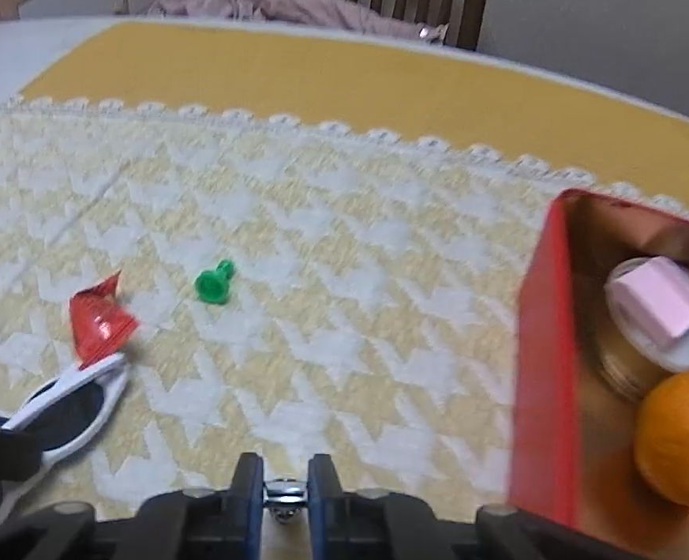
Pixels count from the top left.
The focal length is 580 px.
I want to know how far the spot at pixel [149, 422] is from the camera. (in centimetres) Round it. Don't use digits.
twenty-three centimetres
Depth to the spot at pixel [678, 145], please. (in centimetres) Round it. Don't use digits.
forty-five centimetres
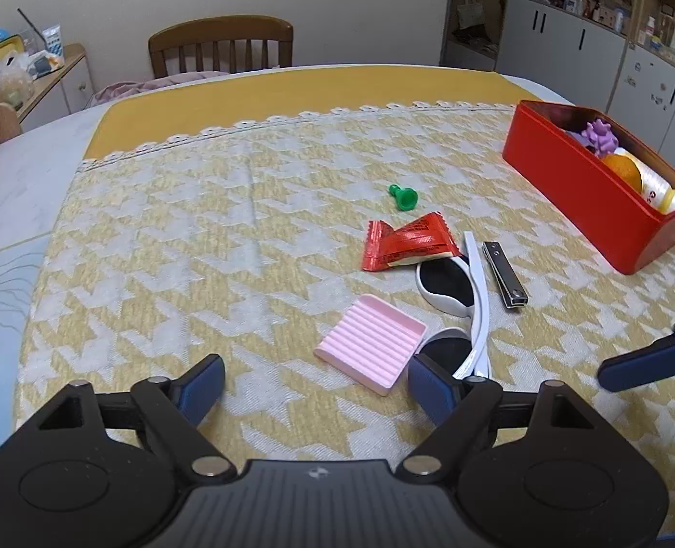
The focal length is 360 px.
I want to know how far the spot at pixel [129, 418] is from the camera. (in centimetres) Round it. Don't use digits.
eight centimetres
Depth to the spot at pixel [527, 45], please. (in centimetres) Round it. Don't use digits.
one hundred eighty-nine centimetres
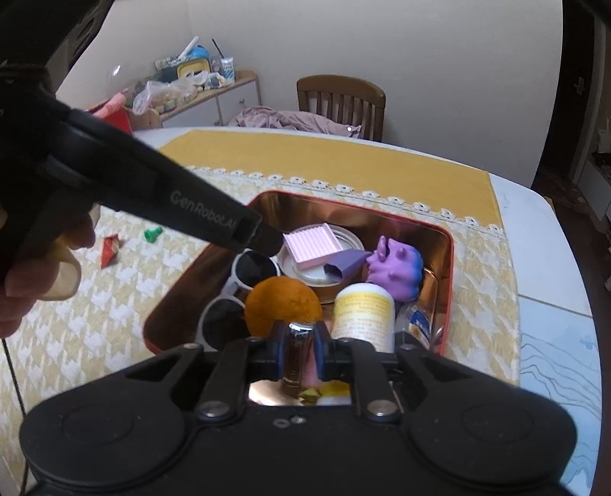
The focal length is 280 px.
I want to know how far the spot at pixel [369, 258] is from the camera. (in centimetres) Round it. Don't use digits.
twenty-three centimetres
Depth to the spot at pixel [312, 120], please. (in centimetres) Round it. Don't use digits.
ninety-seven centimetres
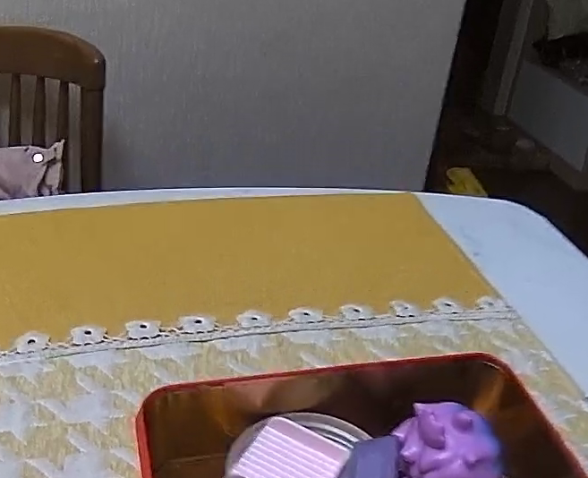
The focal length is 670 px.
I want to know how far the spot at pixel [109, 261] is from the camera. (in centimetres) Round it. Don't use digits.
forty-eight centimetres
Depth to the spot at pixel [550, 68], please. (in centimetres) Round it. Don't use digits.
two hundred eighty-seven centimetres
